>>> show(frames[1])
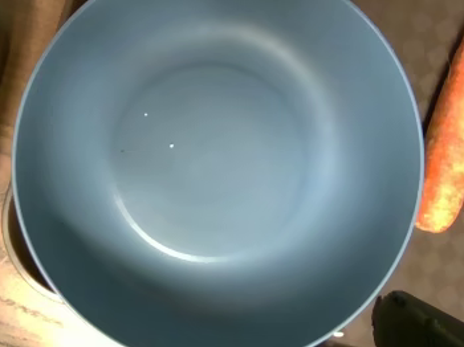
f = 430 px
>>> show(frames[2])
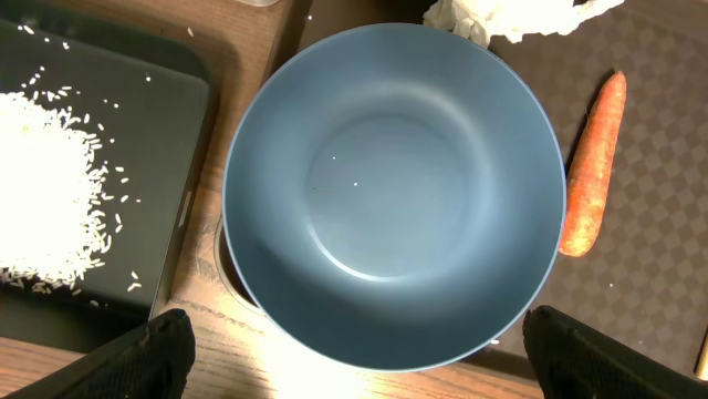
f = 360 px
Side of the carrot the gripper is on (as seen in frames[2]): left
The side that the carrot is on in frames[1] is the right.
